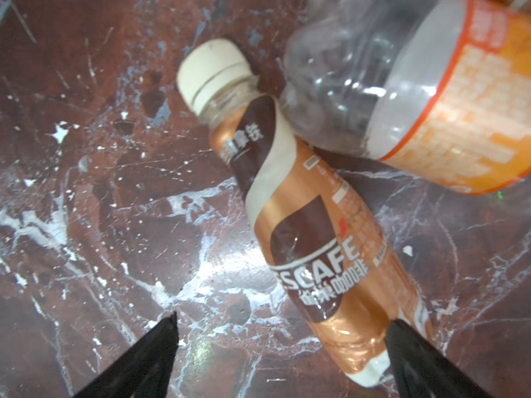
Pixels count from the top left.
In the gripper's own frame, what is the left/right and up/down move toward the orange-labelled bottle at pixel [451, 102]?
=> It's 5.1 centimeters right and 8.2 centimeters up.
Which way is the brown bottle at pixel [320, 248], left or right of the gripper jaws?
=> Right!
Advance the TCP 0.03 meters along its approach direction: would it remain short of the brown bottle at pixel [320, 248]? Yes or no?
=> no
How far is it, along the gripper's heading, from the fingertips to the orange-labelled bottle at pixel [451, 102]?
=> Estimated 1.0 centimeters.
